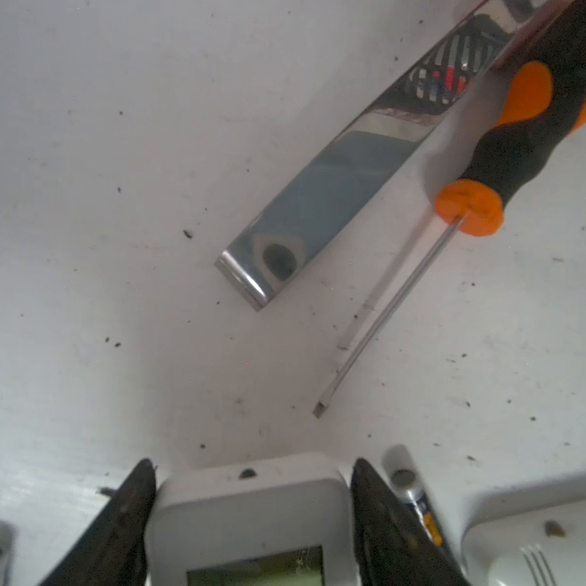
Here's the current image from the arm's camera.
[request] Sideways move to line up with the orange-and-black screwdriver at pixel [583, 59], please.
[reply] 9.2 cm right
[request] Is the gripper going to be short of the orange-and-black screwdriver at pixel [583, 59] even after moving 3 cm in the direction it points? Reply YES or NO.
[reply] YES
